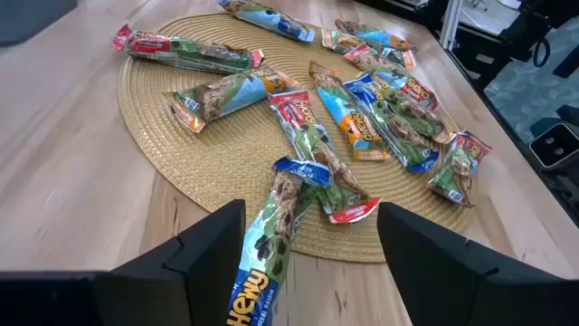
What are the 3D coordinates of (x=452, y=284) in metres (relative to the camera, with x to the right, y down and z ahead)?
(0.036, 0.027, 0.066)

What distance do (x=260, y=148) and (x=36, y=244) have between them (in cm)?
14.6

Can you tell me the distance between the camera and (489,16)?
29.79 inches

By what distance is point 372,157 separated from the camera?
26.4cm

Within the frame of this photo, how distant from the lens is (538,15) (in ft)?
2.196

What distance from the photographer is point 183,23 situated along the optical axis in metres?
0.329

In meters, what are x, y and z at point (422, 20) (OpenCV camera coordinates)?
(0.294, -0.327, 0.656)

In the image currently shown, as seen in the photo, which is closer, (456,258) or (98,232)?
(456,258)

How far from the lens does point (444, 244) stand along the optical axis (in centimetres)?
7.0

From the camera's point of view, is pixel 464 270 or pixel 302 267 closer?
pixel 464 270

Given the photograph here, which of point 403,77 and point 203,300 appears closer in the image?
point 203,300

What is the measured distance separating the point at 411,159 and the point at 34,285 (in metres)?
0.272

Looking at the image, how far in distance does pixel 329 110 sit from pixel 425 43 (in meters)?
0.404

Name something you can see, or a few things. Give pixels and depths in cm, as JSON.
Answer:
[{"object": "blue-wrapped bar", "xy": [277, 231], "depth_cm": 16.3}]

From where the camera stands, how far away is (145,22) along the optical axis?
30.7 centimetres

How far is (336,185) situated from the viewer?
212mm

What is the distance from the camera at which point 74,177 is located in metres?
0.171

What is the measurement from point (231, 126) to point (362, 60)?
0.742 ft
